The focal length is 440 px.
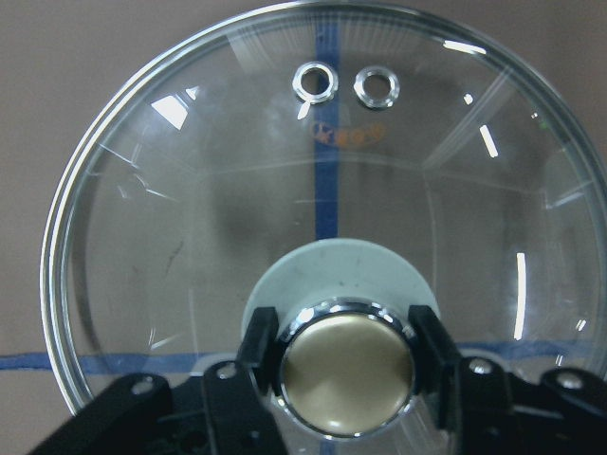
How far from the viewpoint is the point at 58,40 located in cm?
18.2

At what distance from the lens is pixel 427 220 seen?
20.0cm

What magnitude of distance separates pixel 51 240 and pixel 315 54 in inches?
5.43

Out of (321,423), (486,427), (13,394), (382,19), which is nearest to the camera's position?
(486,427)

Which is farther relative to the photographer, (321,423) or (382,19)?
(382,19)

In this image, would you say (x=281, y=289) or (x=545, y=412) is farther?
(x=281, y=289)

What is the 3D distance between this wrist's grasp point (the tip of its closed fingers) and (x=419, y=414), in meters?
0.090

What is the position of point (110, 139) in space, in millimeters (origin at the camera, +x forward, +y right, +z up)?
(185, -84, 36)

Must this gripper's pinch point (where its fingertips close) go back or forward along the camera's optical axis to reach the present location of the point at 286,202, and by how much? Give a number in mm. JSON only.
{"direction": "forward", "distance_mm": 35}

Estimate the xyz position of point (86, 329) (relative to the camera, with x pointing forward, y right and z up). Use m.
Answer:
(0.202, -0.102, -0.047)

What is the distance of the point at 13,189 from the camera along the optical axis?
19.3 cm

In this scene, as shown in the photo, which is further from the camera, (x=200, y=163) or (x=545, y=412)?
(x=200, y=163)

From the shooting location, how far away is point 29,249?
0.653 ft

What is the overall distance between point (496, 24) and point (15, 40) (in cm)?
20.1

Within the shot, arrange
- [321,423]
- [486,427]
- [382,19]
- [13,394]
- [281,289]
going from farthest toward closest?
[13,394]
[382,19]
[281,289]
[321,423]
[486,427]

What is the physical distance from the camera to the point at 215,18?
18.4cm

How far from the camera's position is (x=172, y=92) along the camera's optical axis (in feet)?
0.601

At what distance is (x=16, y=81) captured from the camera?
18.5 centimetres

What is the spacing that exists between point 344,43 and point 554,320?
161 millimetres

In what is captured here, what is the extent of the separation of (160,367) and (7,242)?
8.9 cm

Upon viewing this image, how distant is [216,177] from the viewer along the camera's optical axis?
190 millimetres

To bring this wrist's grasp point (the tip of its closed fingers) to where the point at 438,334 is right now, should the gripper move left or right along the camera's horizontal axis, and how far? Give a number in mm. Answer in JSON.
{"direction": "right", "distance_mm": 26}

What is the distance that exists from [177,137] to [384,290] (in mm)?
107

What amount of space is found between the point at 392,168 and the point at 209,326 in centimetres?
11.0

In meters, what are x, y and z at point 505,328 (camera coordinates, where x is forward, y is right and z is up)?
(0.214, 0.094, -0.050)

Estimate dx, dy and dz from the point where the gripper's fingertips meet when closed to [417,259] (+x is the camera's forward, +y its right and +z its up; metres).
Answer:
(0.045, 0.038, 0.023)

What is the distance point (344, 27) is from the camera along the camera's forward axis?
178 mm
